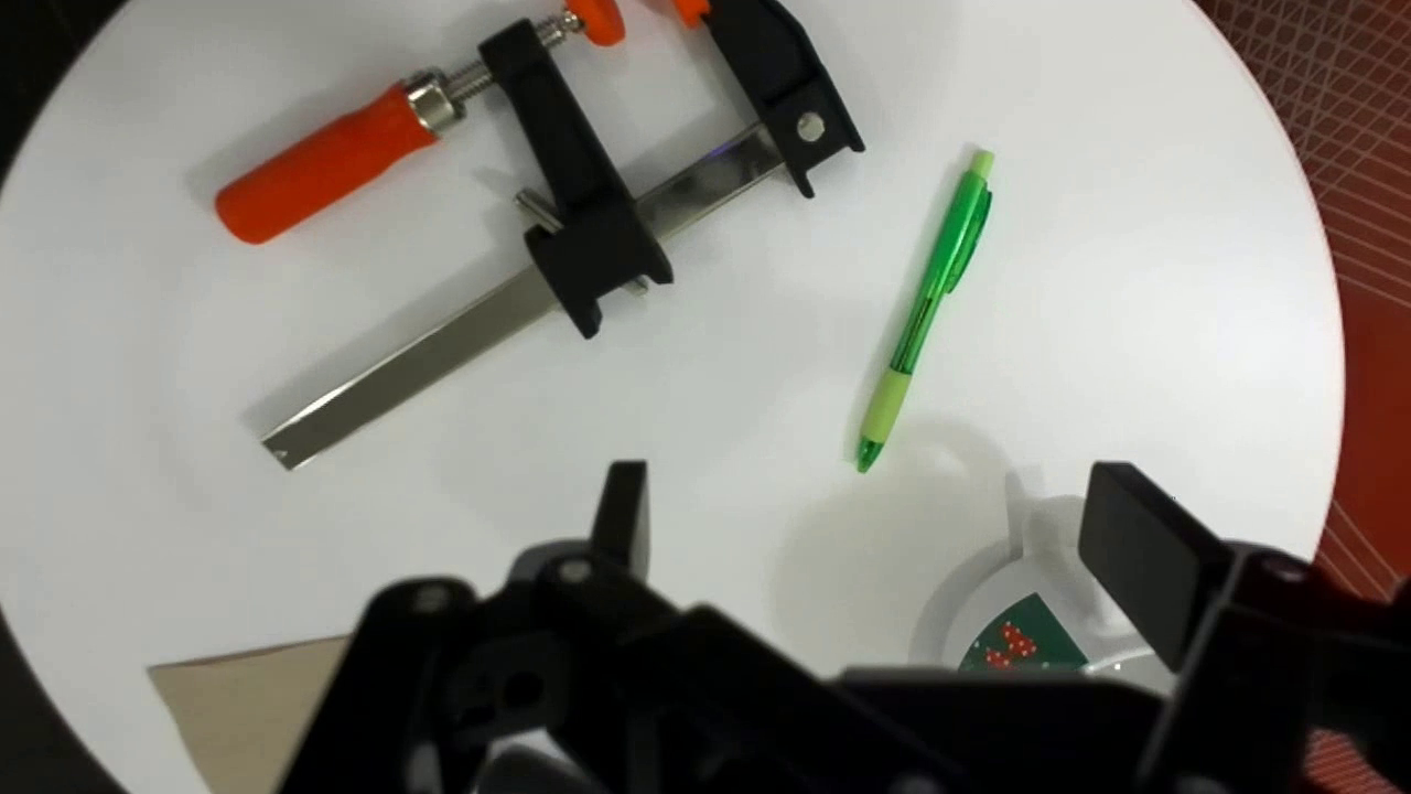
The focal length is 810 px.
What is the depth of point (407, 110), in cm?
26.6
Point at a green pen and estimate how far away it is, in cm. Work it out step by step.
Position in the image: (967, 213)
Endpoints: (863, 471), (991, 153)
Size in the image = √((991 - 863)² + (471 - 153)²) = 343 px
Real size ≈ 13.3 cm
Depth = focal length × real size / size in the image = 810 × 13.3 / 343 = 31.4 cm
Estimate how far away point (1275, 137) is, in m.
0.297
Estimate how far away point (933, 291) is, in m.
0.307
